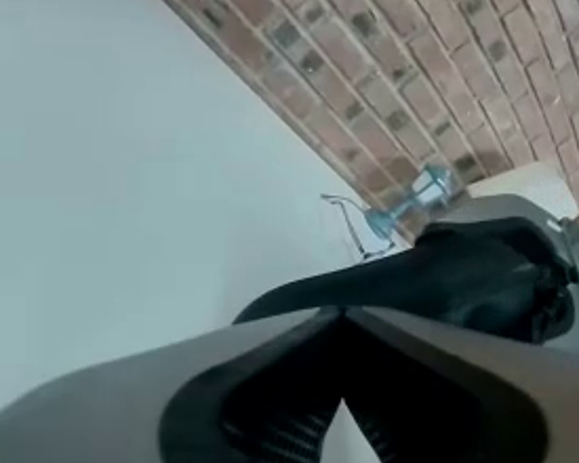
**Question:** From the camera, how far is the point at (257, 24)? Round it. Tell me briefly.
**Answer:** Estimated at 45 centimetres.

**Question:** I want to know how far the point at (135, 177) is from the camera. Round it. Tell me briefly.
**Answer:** 25 centimetres or so.

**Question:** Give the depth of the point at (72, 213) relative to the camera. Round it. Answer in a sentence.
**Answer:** The depth is 20 centimetres.

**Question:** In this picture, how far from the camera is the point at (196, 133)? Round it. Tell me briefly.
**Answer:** 35 centimetres or so.

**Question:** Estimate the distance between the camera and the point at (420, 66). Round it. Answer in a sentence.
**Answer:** I'd estimate 48 centimetres.

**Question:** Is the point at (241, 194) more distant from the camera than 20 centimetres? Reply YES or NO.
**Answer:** YES.

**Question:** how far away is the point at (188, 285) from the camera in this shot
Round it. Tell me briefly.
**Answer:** Roughly 25 centimetres from the viewpoint.

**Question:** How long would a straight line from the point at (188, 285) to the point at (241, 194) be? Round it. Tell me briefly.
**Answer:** Estimated: 14 centimetres.

